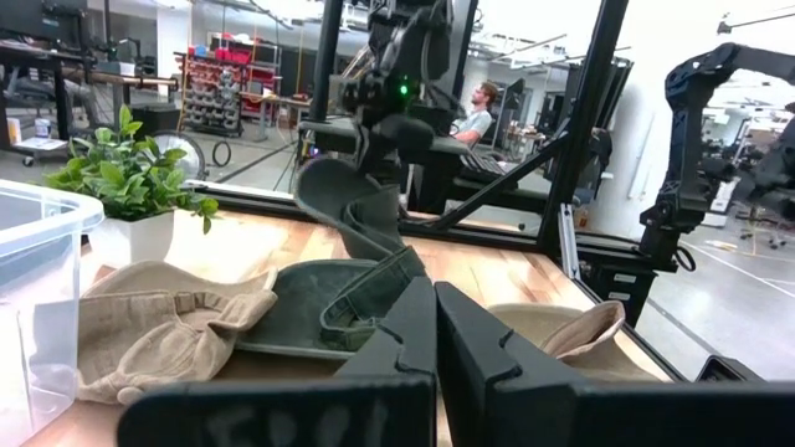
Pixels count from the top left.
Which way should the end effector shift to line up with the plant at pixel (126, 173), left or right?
left
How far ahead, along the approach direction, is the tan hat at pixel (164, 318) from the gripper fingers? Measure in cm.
20.6 cm
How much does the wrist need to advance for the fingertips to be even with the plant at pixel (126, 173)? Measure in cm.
32.5 cm
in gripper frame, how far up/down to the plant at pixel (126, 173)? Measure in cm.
down: 3.4 cm
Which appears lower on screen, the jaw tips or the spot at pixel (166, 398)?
the spot at pixel (166, 398)
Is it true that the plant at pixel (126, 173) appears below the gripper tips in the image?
no
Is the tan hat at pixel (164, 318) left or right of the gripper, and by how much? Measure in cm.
left: 21.9 cm
